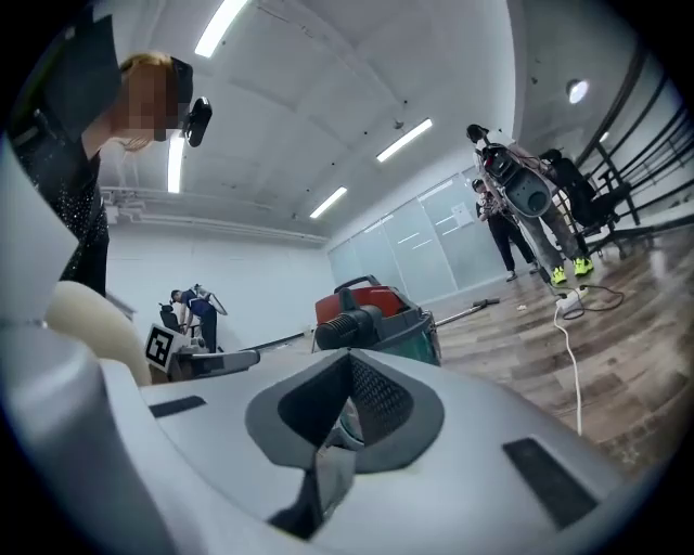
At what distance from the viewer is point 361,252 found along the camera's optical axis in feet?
15.554

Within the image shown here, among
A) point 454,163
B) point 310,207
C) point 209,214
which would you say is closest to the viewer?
point 454,163

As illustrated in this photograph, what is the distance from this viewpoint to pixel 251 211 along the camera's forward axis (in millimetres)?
4254

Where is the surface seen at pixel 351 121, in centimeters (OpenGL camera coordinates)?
(6.7, 315.8, -267.1)

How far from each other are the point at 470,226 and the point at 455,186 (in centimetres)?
93.8

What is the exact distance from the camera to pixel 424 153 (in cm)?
328.7

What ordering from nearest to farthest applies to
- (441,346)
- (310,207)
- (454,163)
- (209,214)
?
(441,346), (454,163), (209,214), (310,207)

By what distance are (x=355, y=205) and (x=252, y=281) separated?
3.623m

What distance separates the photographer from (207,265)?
10.142 feet

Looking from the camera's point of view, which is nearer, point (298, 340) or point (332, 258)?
point (298, 340)

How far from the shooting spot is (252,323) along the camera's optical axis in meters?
3.413

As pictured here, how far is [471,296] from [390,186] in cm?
331.6

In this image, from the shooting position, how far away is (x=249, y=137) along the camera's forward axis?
2.360 m

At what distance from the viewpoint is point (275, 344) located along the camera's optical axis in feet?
11.848

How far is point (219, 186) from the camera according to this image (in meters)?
3.129

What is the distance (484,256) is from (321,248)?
476.2 centimetres

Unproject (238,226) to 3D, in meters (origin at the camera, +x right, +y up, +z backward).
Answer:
(-2.569, 1.122, -3.310)

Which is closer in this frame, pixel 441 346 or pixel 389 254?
pixel 441 346

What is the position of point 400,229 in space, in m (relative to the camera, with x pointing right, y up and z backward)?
(1.304, 1.130, -3.931)

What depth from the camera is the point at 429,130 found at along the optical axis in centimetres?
292.9

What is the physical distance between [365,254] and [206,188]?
4.542 m

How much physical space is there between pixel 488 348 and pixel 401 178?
4.308 meters
